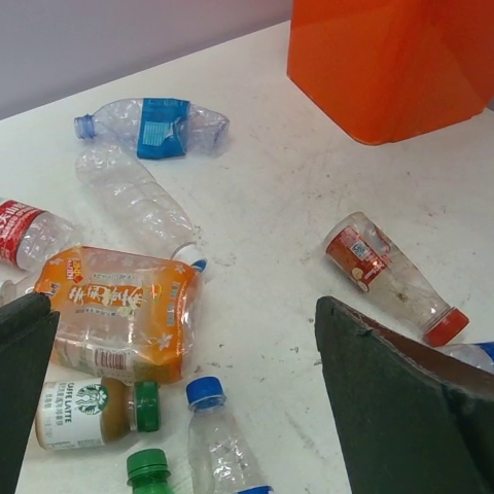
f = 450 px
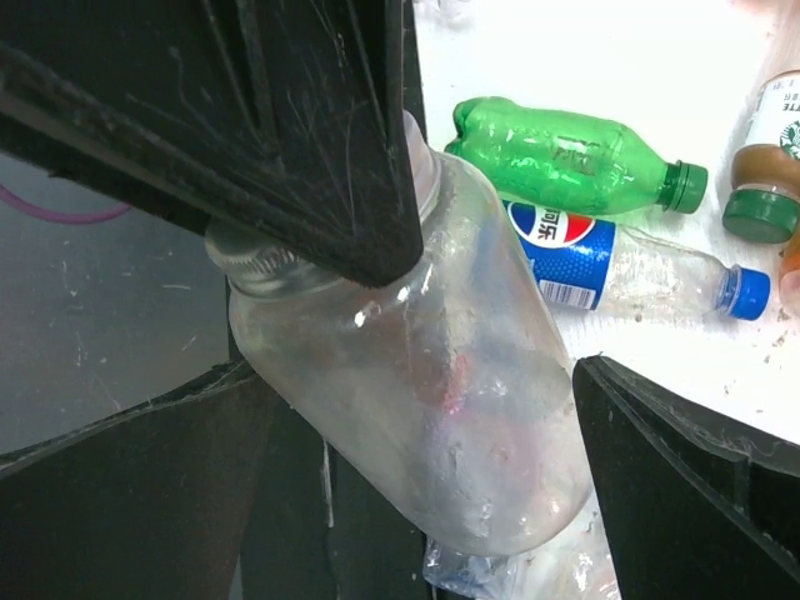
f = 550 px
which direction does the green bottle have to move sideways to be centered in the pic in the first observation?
right
